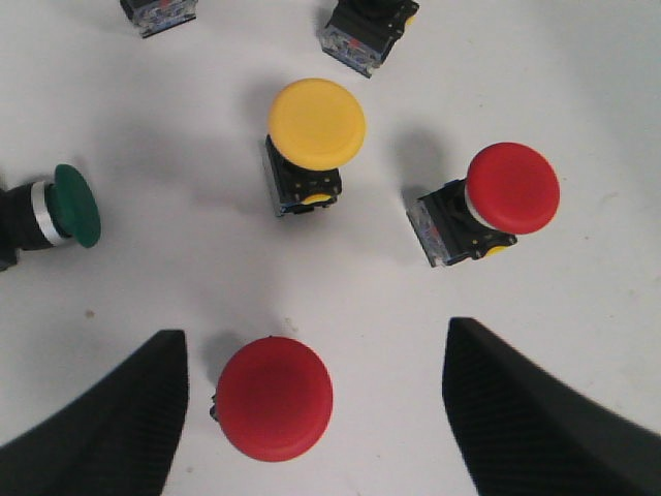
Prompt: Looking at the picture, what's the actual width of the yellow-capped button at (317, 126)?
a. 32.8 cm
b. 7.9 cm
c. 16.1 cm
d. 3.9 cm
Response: d. 3.9 cm

